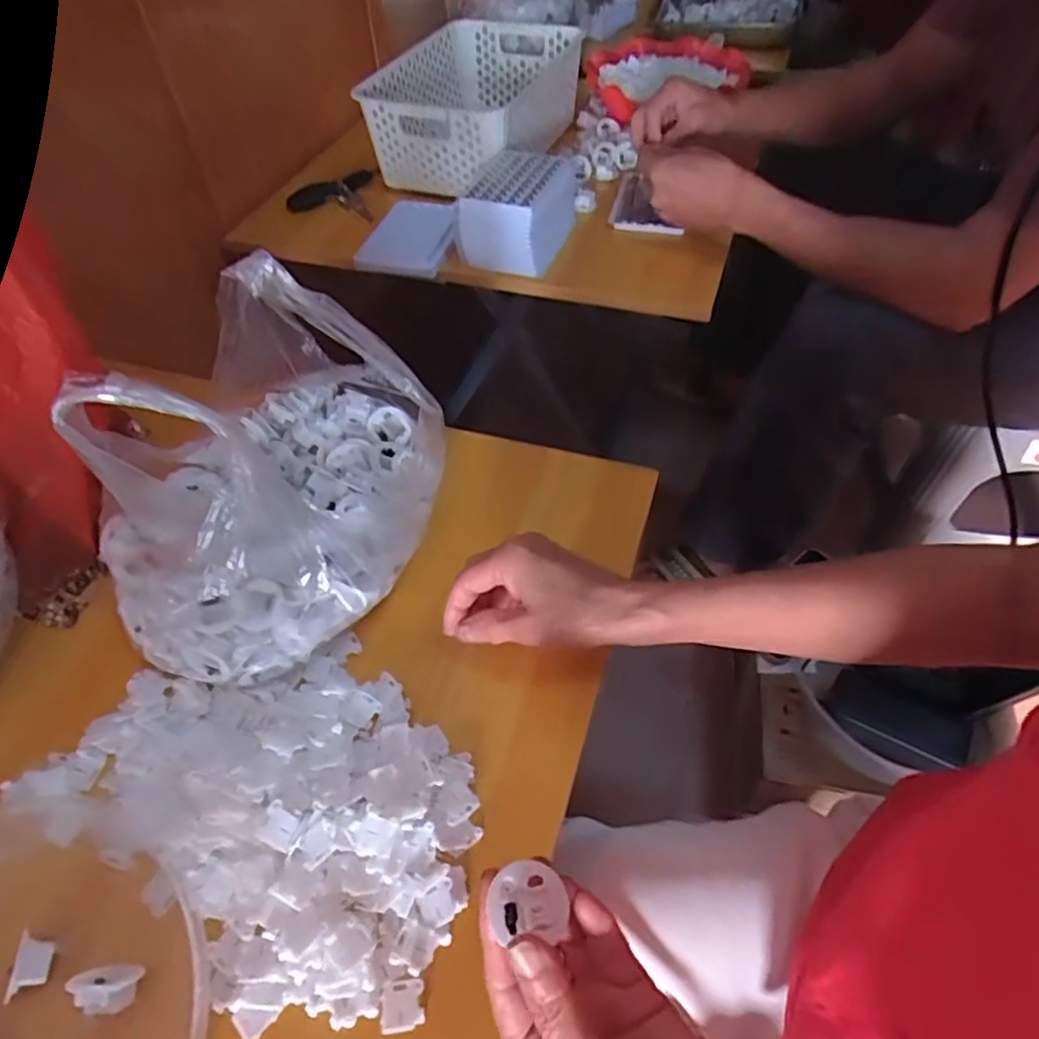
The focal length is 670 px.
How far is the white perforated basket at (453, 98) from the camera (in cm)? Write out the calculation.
Endpoints: (373, 148), (583, 38)
Actual span ≈ 31.3 cm
Apparent span = √((583 − 373)² + (148 − 38)²) = 237 px
Distance = focal length × actual span / apparent span = 670 × 31.3 / 237 = 88.5 cm
